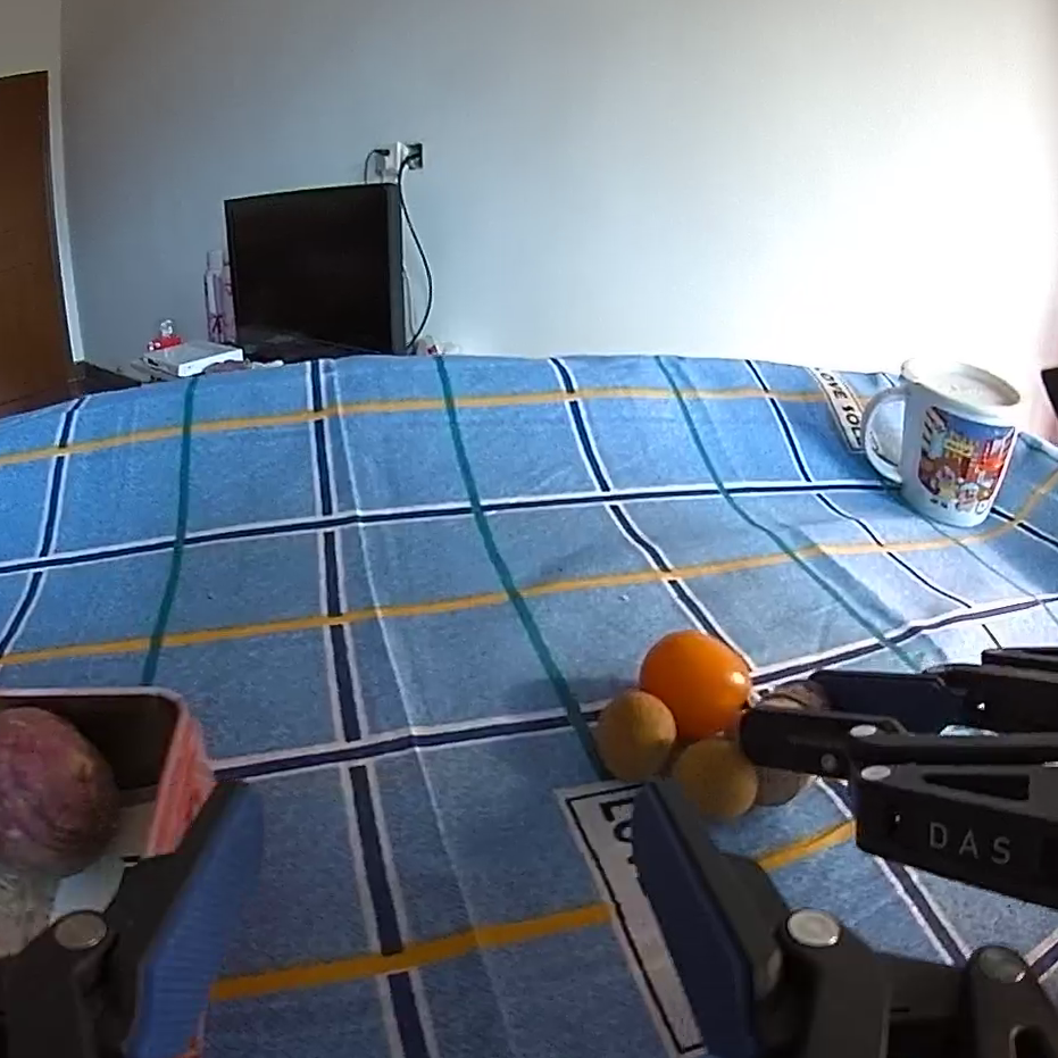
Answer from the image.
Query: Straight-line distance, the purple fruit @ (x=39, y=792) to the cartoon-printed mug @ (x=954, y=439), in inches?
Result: ~19.9 in
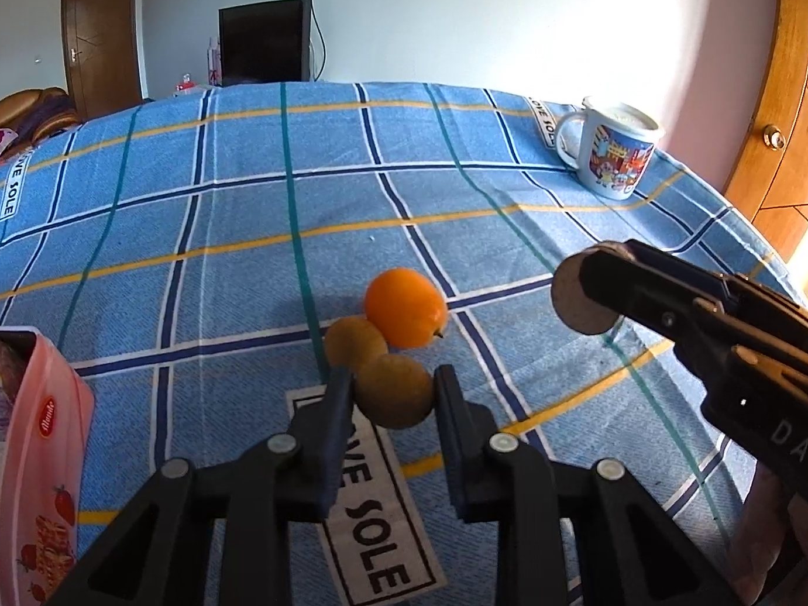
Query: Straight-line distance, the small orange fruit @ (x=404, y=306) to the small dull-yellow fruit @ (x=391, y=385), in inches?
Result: ~2.0 in
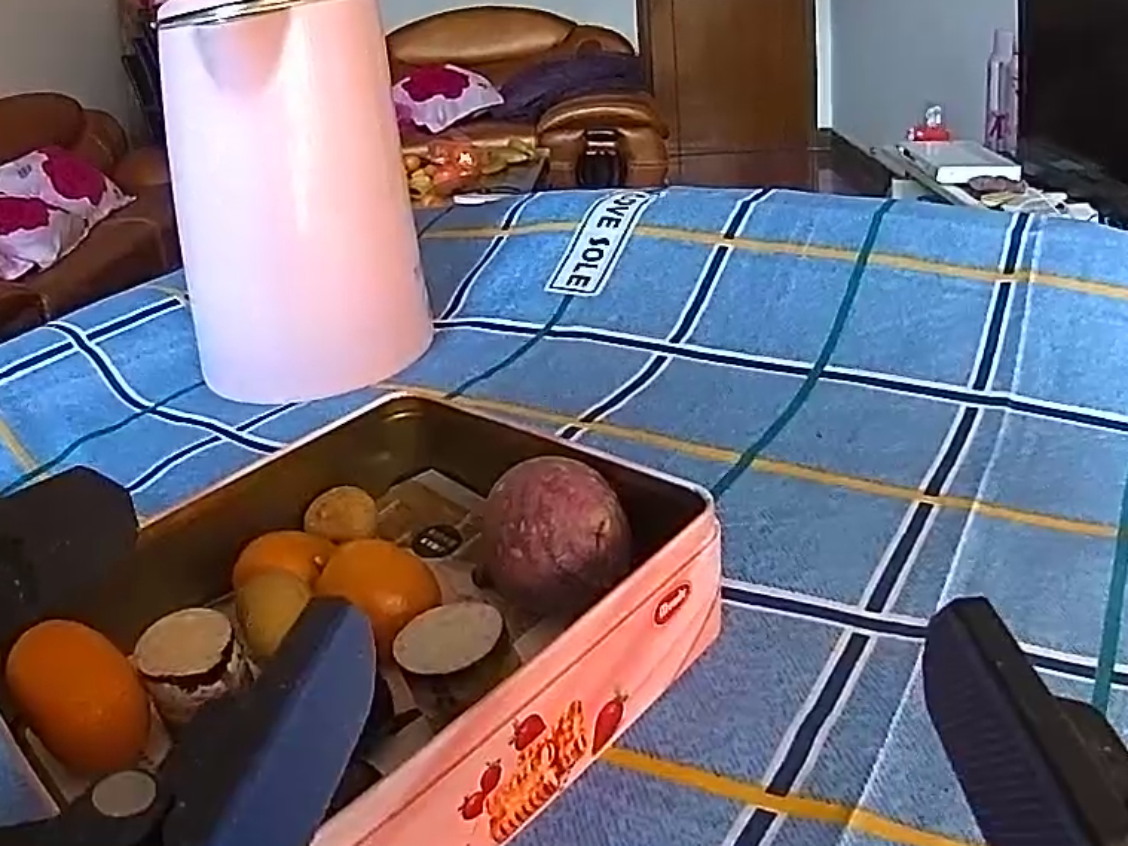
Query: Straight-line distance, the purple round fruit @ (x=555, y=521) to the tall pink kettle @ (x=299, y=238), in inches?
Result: ~9.7 in
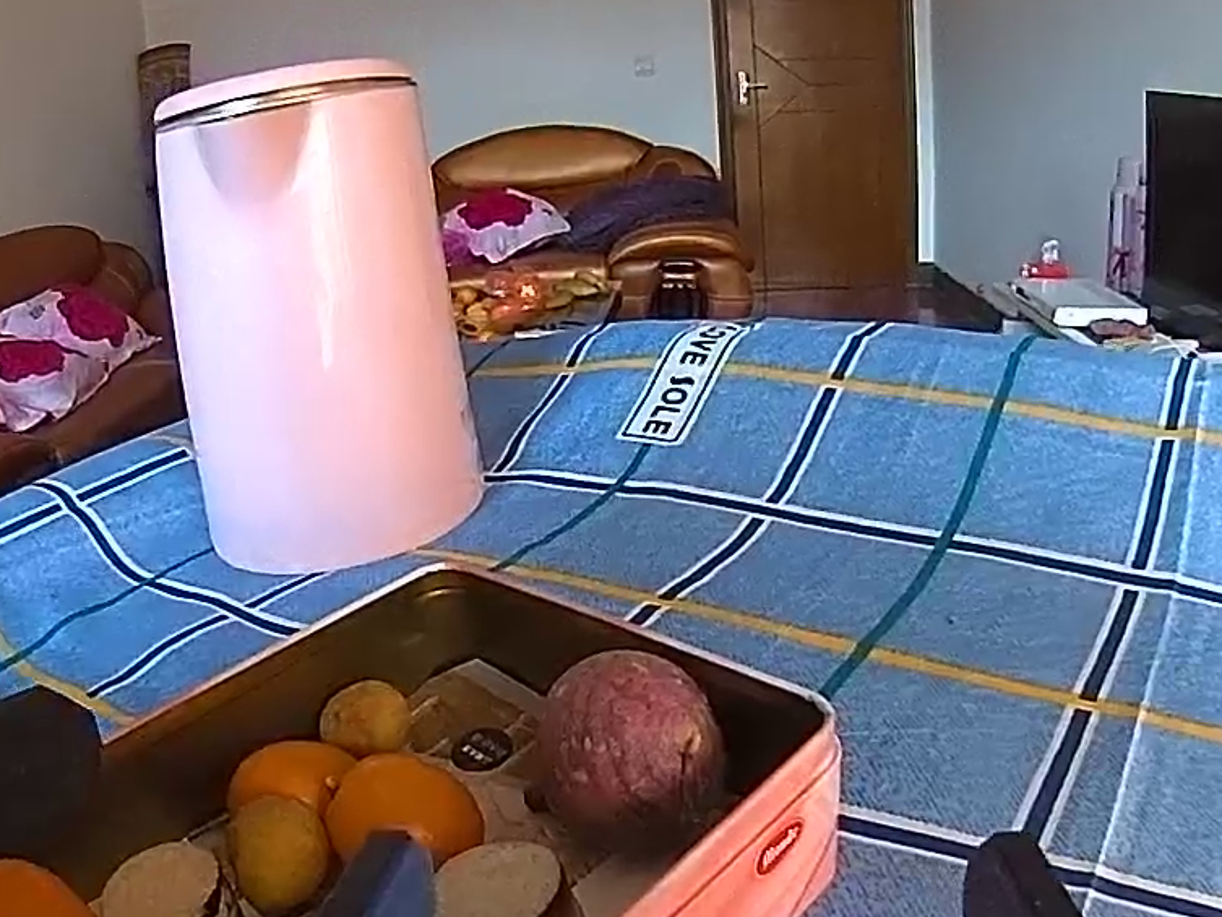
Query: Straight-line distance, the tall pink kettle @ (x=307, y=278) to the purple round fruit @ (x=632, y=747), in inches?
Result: ~10.2 in
